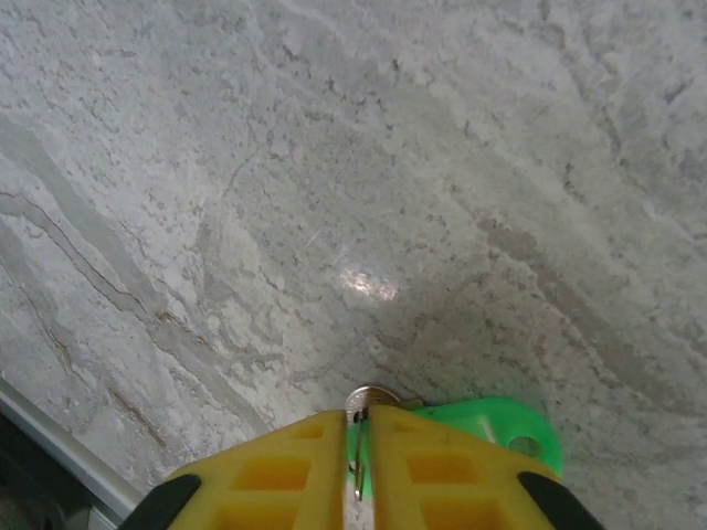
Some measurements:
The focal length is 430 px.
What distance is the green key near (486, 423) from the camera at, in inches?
3.3 inches

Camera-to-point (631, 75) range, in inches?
2.6 inches

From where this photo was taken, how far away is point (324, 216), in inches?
3.7 inches

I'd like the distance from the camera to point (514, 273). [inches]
3.1 inches

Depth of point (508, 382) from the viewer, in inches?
3.3 inches

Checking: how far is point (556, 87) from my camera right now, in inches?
2.7 inches

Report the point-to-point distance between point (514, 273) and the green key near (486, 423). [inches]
1.2 inches

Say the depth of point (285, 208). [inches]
3.8 inches

